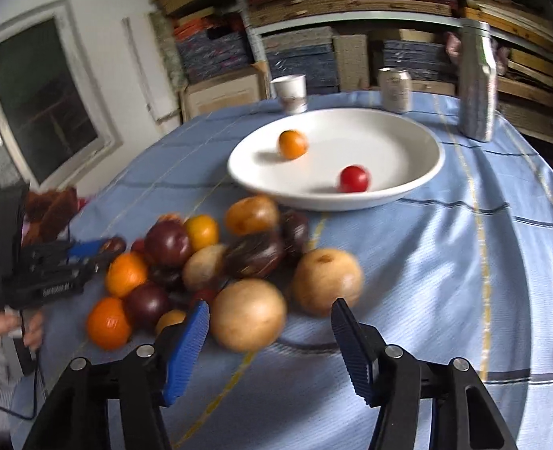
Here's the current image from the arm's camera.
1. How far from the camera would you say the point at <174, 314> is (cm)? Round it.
about 15 cm
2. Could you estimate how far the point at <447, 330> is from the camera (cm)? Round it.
about 12 cm
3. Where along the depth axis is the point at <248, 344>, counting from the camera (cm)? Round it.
about 13 cm
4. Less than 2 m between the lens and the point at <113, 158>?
yes
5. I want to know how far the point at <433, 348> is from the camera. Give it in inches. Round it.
about 4 in
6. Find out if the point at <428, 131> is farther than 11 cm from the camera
yes
